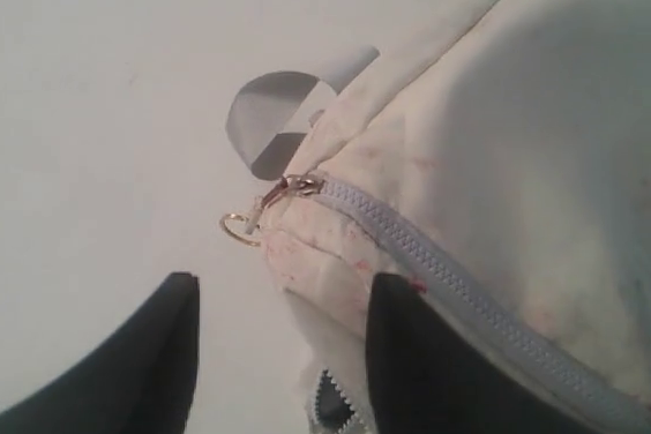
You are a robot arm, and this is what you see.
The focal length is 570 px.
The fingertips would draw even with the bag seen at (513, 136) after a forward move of 0.165 meters.
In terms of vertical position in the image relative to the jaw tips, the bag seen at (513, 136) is further up.
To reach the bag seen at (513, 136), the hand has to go right.
